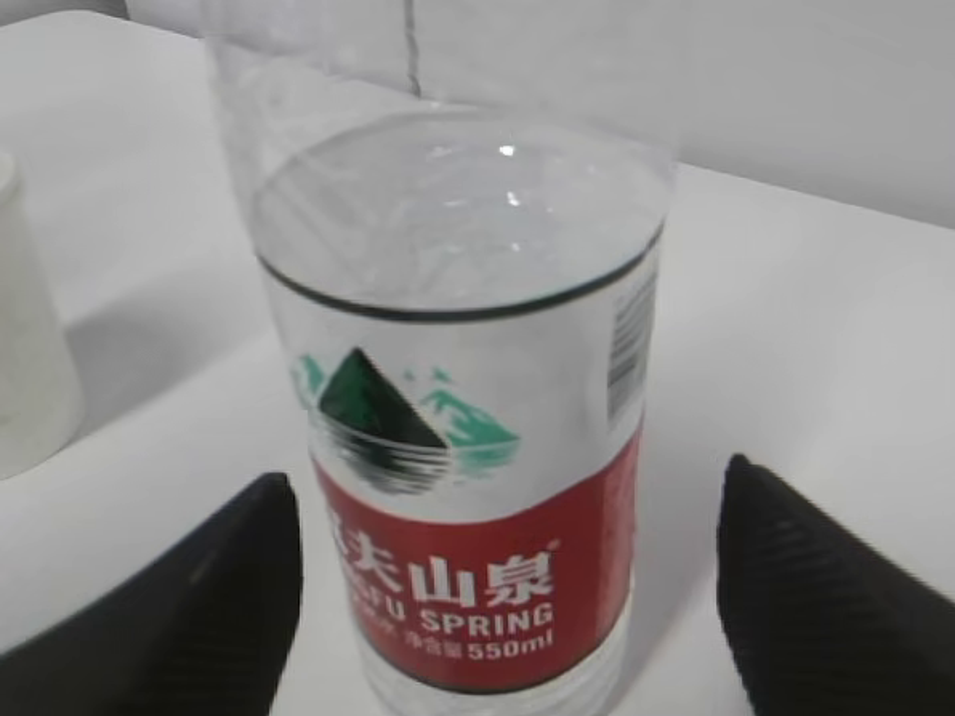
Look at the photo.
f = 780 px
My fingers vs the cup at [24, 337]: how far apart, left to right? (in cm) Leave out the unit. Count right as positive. -15.1
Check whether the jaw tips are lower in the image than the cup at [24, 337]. yes
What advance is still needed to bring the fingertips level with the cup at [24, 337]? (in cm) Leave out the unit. 13.7
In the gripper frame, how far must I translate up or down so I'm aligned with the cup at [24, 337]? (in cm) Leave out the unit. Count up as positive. -2.6
